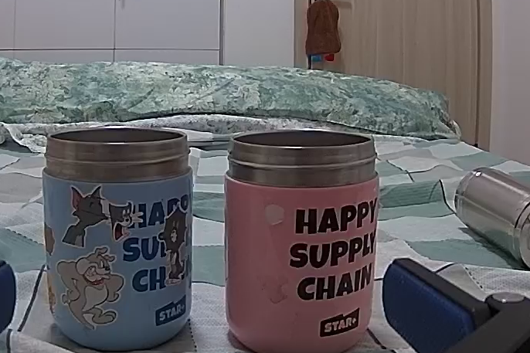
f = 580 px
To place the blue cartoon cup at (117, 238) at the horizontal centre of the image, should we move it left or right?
Right
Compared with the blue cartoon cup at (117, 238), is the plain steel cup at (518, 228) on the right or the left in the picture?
Right
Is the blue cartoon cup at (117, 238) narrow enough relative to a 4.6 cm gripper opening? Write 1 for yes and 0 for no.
0
